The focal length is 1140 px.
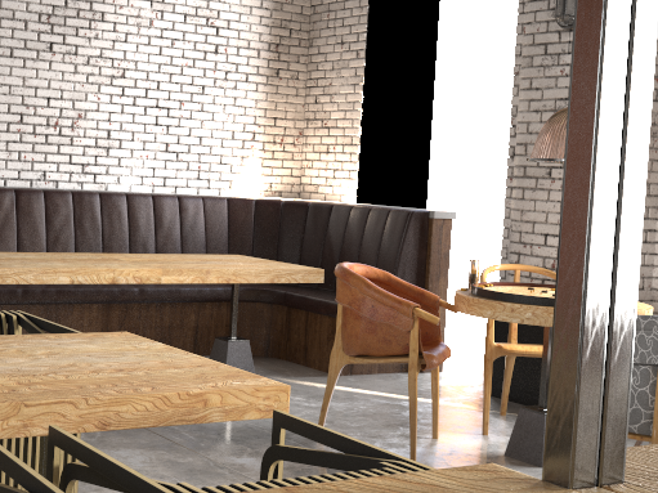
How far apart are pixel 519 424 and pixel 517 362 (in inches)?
59.4

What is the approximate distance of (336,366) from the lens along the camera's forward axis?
593 cm

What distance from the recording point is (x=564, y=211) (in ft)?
3.92

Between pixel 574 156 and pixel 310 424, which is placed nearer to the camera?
pixel 574 156

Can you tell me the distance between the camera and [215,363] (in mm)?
3449

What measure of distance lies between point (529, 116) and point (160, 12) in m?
3.17

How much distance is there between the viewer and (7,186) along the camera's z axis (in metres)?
8.09

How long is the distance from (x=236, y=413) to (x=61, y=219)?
204 inches

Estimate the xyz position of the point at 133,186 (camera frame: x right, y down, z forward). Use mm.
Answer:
(-1530, -474, 8833)

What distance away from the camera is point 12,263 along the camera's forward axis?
20.6 feet

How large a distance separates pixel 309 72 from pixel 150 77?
1525mm

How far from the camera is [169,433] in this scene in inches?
226

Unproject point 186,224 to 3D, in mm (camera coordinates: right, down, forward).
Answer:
(-1079, -165, 8572)

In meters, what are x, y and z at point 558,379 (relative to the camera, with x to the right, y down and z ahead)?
(0.23, 0.13, 1.20)

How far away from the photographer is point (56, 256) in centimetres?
688

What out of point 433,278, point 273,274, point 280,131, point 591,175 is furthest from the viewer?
point 280,131

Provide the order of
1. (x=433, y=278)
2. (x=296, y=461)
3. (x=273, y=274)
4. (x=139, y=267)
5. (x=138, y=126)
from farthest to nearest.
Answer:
(x=138, y=126), (x=433, y=278), (x=273, y=274), (x=139, y=267), (x=296, y=461)

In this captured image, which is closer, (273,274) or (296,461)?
(296,461)

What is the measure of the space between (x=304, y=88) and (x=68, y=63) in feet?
7.20

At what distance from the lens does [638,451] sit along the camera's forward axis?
1390mm

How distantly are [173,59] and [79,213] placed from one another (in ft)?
5.37

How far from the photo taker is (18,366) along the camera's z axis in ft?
10.4

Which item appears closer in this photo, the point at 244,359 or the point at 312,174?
the point at 244,359
